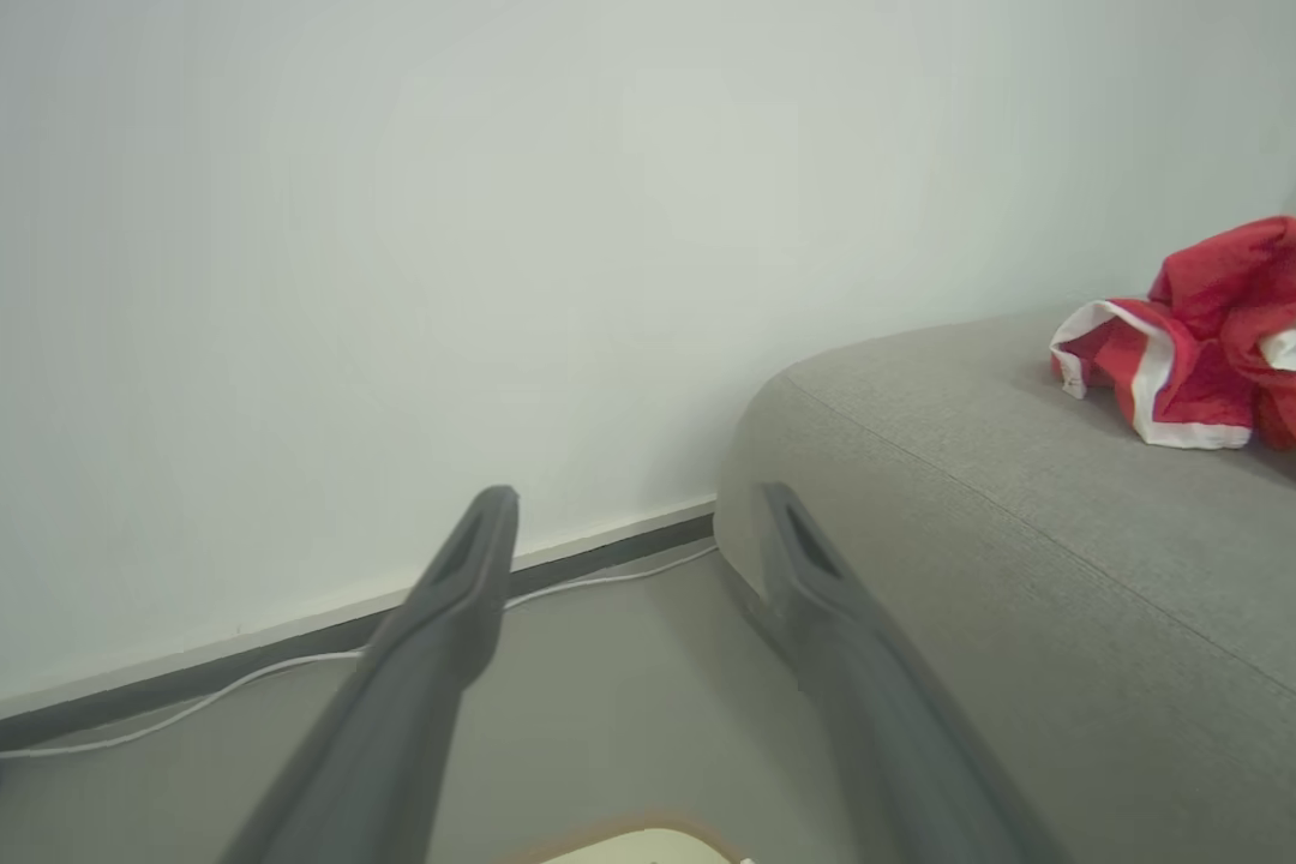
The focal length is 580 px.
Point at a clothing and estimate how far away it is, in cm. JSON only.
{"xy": [1221, 360], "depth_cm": 41.1}
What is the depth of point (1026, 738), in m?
0.394
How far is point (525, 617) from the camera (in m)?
0.759
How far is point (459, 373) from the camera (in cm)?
59.4
